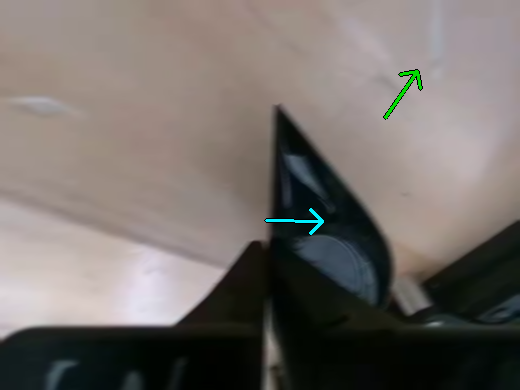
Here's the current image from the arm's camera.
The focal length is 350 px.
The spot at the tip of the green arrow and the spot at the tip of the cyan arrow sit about 2 in from each other.
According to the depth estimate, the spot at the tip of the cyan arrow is 4 in from the camera.
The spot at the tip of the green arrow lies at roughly 4 in from the camera.
